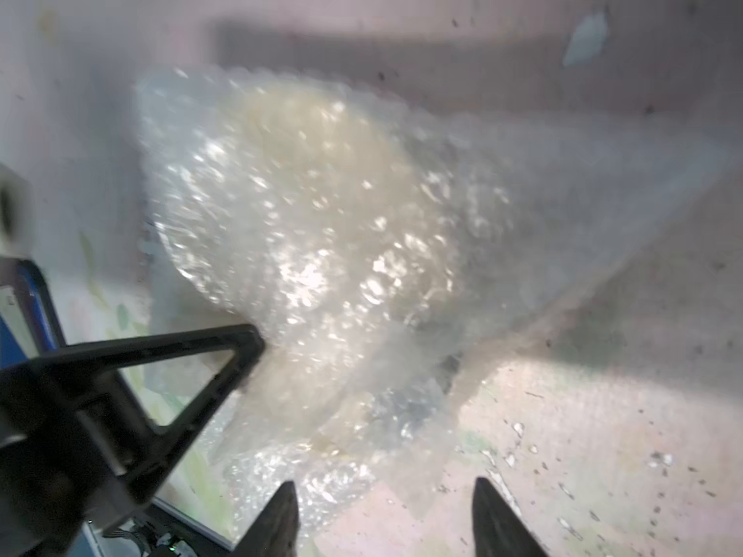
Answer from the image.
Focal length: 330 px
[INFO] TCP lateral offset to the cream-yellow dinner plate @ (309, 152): 2.2 centimeters left
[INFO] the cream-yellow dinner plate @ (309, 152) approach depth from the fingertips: 5.7 centimeters
